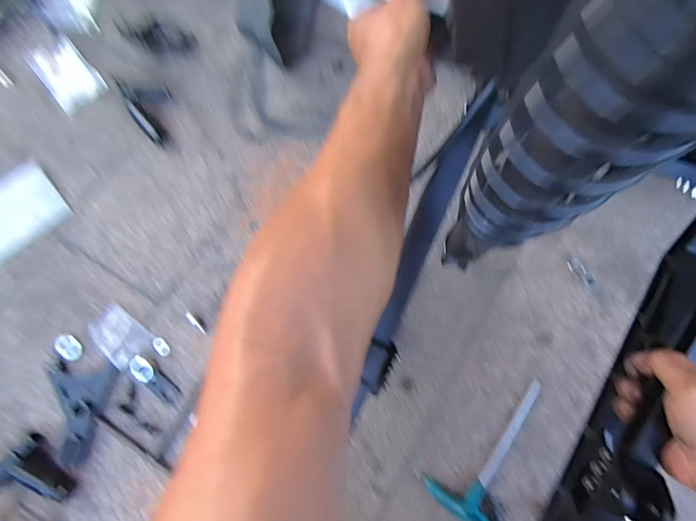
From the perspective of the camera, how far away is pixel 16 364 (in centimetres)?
54.7

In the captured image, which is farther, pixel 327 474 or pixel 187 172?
pixel 187 172

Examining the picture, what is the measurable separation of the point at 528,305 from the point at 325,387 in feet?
1.522

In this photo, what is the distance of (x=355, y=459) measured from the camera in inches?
20.23

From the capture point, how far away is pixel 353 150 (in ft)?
0.785

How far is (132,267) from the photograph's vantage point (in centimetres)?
57.7

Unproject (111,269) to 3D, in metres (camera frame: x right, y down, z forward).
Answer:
(-0.347, 0.013, 0.576)

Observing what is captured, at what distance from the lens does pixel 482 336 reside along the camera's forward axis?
553mm

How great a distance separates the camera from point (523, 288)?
1.861ft

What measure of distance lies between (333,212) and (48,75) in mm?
704

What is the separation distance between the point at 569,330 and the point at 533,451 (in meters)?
0.173

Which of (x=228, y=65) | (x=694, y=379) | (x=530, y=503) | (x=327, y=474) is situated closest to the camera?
(x=327, y=474)

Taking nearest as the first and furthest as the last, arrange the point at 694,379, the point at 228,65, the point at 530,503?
the point at 694,379, the point at 530,503, the point at 228,65

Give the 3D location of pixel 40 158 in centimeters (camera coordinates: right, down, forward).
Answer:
(-48.0, -16.0, 61.5)

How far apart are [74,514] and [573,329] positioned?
27.70 inches

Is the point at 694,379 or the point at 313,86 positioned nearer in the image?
the point at 694,379

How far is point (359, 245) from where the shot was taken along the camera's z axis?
217 millimetres

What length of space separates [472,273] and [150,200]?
49.6 centimetres

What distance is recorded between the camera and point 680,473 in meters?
0.295

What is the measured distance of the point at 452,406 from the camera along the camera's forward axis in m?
0.532

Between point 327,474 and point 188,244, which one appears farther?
point 188,244

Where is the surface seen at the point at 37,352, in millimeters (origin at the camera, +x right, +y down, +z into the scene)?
(-440, 131, 557)

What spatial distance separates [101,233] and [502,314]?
0.604 meters
